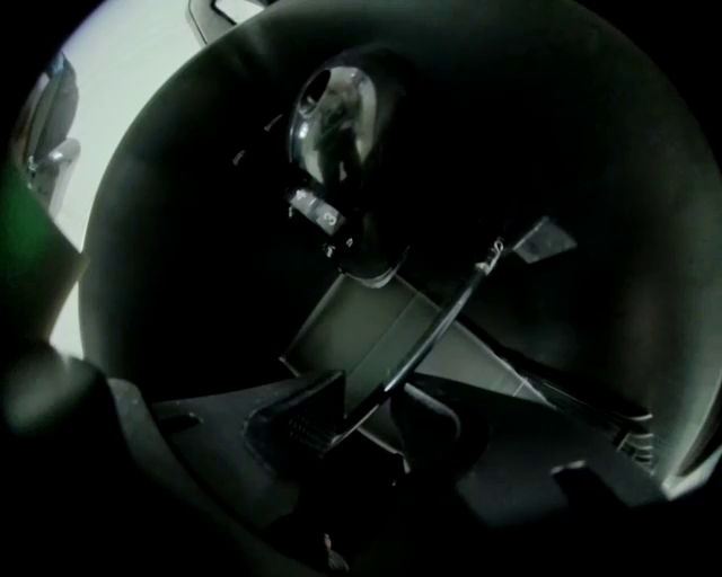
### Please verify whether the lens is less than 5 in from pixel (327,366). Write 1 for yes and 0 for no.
0

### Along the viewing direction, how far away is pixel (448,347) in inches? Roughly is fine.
10

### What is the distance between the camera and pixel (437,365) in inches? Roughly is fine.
10

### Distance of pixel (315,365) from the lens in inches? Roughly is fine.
12

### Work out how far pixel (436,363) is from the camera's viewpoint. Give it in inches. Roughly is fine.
11

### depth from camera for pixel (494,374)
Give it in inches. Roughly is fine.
10

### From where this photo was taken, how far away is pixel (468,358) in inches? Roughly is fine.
10

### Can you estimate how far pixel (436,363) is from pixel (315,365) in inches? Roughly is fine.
9

